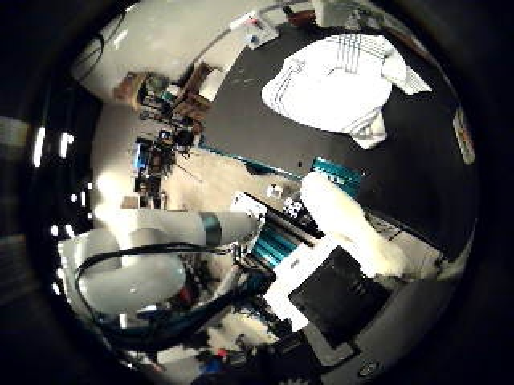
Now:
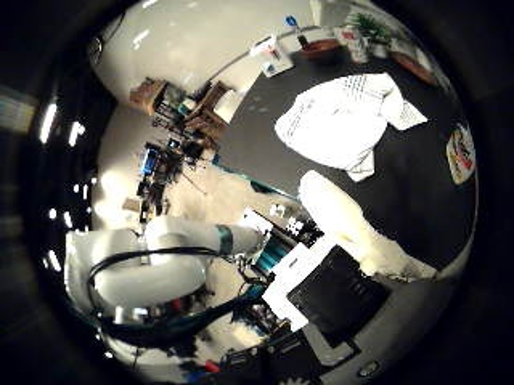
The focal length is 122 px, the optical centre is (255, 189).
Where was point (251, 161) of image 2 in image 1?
[237, 136]
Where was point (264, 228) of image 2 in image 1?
[257, 212]
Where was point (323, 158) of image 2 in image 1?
[321, 122]
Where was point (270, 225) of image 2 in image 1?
[264, 208]
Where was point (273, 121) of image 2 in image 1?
[260, 90]
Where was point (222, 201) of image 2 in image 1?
[218, 187]
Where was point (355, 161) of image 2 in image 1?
[361, 124]
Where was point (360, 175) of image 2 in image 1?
[369, 141]
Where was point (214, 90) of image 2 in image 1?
[198, 72]
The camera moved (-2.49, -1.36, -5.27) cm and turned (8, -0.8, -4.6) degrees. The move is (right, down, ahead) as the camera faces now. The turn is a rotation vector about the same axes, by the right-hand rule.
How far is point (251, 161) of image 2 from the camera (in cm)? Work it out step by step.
In image 1: (237, 136)
Lens distortion: small
Without the rotation = (237, 136) rotated by (-8, 0.8, 4.6) degrees = (243, 154)
Shift in x = 243 - 251 = -8 px, too small to triangulate
Estimated depth: about 42.6 cm
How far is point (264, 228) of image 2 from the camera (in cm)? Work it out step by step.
In image 1: (257, 212)
Lens distortion: small
Without the rotation = (257, 212) rotated by (-8, 0.8, 4.6) degrees = (256, 230)
Shift in x = 256 - 264 = -8 px, too small to triangulate
Estimated depth: about 39.7 cm
